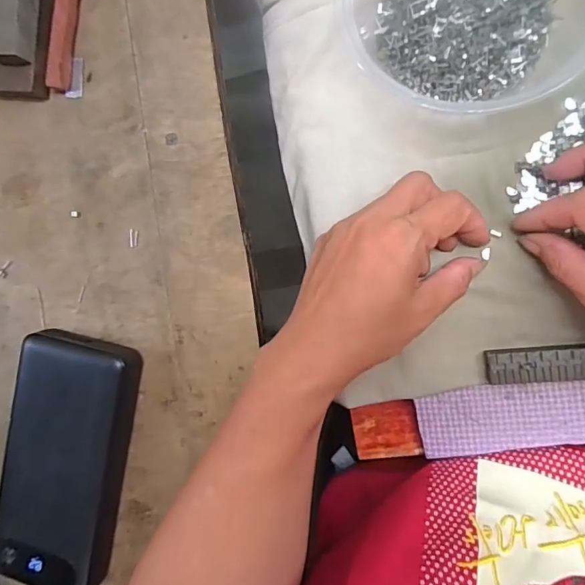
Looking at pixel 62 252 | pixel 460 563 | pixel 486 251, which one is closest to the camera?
pixel 460 563

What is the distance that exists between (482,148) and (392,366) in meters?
0.142

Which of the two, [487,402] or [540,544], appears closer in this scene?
[540,544]

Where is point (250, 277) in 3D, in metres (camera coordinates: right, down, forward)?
(-0.026, -0.010, 0.284)

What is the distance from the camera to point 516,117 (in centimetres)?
26.5

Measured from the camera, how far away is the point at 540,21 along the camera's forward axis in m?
0.253

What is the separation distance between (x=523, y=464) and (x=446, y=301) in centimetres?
11.9

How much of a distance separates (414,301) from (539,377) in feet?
0.316

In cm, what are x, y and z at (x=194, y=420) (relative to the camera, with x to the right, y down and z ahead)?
(-6.1, 7.9, 30.1)

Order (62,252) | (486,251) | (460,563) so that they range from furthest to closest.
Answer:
(62,252) > (486,251) > (460,563)

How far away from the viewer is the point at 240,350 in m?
0.292

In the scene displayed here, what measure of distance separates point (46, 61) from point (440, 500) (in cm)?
34.8

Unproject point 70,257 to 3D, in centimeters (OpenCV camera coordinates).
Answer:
(-14.7, -2.4, 30.9)

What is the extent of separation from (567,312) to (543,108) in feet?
0.386

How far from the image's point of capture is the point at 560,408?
28.1cm

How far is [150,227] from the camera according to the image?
29.4cm

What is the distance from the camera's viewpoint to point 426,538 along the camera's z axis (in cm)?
24.4

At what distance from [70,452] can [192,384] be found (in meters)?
0.084

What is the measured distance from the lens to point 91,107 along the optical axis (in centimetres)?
29.1

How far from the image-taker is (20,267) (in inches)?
12.54

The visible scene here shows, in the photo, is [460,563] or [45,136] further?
[45,136]

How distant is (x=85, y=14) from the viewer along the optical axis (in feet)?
0.932
